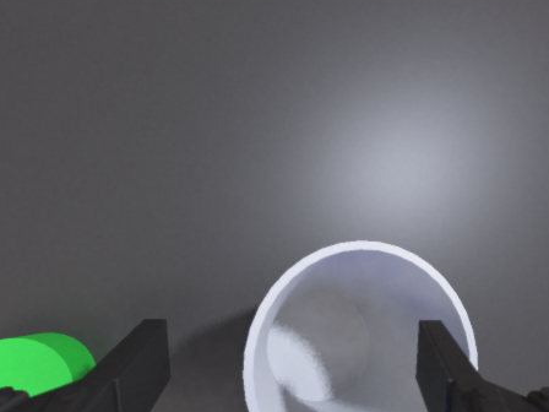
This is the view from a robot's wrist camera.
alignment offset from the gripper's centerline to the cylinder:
left: 10.2 centimeters, down: 1.1 centimeters
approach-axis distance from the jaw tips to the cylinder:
0.7 centimeters
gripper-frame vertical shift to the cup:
down: 4.4 centimeters
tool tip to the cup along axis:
6.0 centimeters
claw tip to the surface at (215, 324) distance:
7.4 centimeters
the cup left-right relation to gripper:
right
